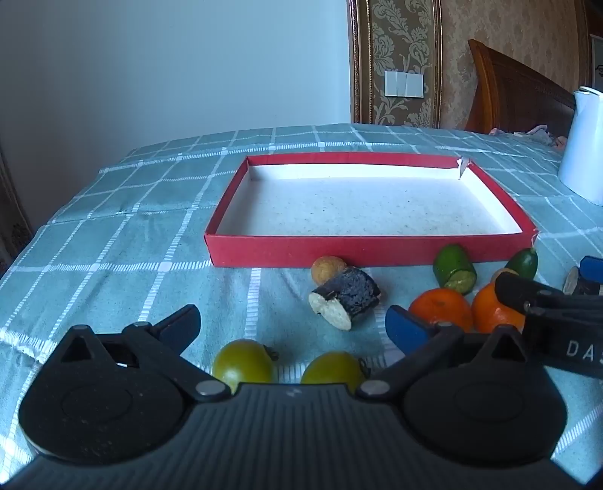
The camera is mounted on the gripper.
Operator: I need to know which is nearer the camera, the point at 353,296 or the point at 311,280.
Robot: The point at 353,296 sits closer.
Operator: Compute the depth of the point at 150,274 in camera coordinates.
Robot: Roughly 0.230 meters.
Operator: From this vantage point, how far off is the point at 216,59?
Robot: That's 0.682 meters.
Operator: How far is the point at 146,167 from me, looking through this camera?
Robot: It's about 0.474 meters away.
